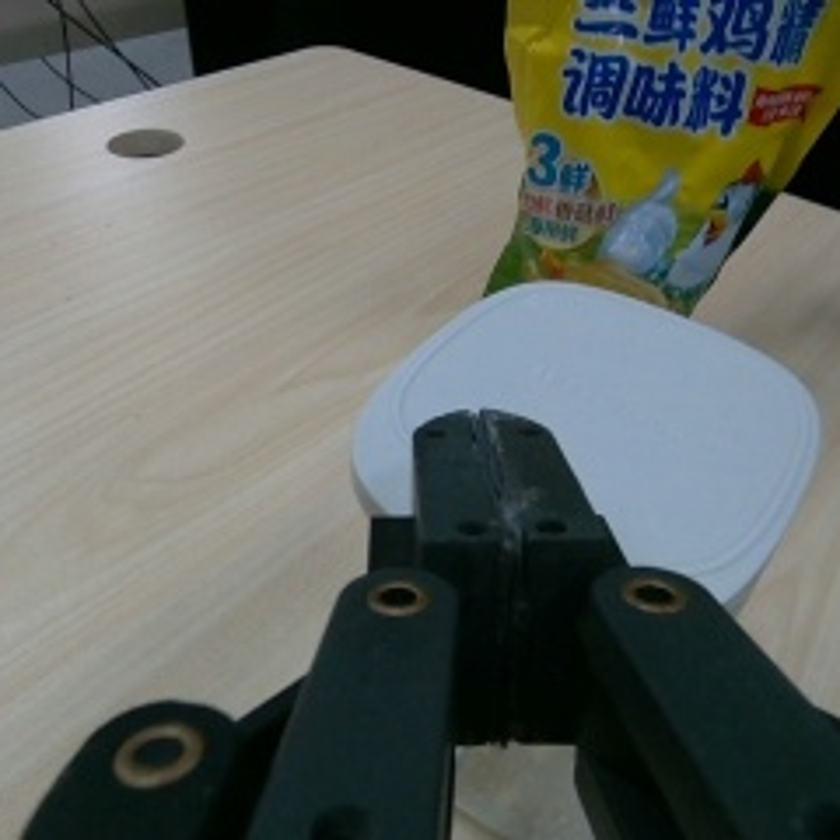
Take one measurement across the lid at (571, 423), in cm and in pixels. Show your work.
True span ~ 8.3 cm
Edge pixels: (391, 376), (808, 485)
Span in pixels = sqrt((808 - 391)**2 + (485 - 376)**2) = 431 px
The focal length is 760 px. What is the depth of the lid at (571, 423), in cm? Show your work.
Distance = focal length * true span / span in pixels = 760 * 8.3 / 431 = 14.6 cm
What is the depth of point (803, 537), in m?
0.278
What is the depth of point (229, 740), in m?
0.058
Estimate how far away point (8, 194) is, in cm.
43.2
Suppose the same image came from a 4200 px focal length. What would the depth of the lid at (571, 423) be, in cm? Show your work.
Distance = focal length * true span / span in pixels = 4200 * 8.3 / 431 = 80.9 cm
